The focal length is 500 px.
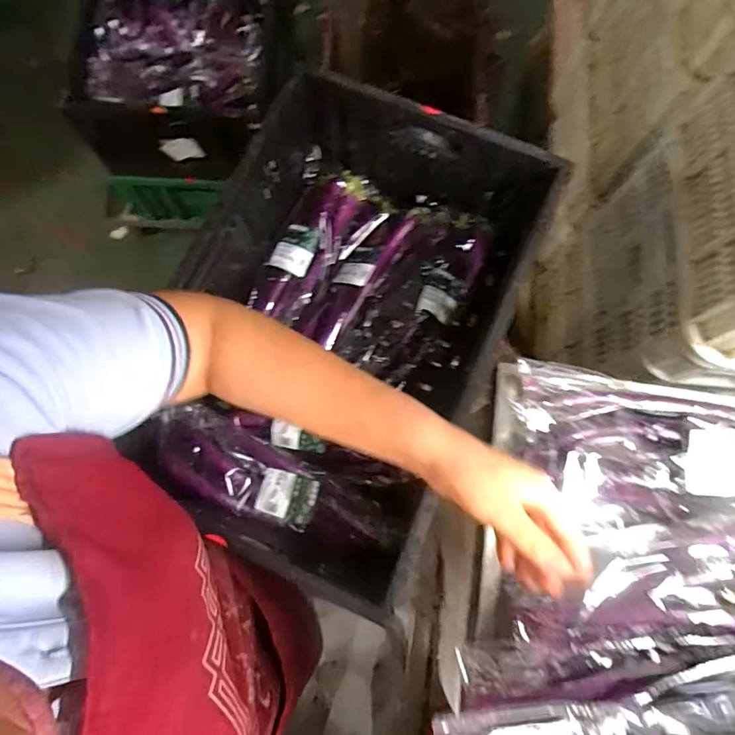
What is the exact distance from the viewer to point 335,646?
3.890ft

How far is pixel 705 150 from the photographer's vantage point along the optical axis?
685 millimetres

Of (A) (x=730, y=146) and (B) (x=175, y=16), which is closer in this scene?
(A) (x=730, y=146)

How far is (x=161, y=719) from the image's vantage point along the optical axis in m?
0.236

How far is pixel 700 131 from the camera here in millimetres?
693

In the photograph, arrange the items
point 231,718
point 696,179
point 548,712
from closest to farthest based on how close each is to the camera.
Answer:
point 231,718 < point 548,712 < point 696,179

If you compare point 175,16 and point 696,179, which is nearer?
point 696,179

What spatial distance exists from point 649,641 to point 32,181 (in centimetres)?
178.5

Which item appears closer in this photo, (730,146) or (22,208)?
(730,146)

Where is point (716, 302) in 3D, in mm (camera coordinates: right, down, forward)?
(447, -83, 637)

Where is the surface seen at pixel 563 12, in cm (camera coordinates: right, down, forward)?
(49.6, -89.6, 125.9)

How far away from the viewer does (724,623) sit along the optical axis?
16.08 inches

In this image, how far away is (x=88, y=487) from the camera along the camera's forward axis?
0.261 meters

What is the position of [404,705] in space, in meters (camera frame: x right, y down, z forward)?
(0.084, 0.773, 1.139)

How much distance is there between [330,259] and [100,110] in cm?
70.5

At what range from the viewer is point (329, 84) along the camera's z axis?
0.674 metres

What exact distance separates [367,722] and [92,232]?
151.2 centimetres

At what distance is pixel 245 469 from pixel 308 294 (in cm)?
29.0

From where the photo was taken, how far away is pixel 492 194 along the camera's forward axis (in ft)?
2.409

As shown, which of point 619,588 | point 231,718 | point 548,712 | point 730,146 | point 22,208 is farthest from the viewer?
point 22,208

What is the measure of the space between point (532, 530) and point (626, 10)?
1.044 meters

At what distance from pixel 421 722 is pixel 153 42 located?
1624 mm

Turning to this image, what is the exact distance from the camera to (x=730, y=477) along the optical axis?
48.5cm
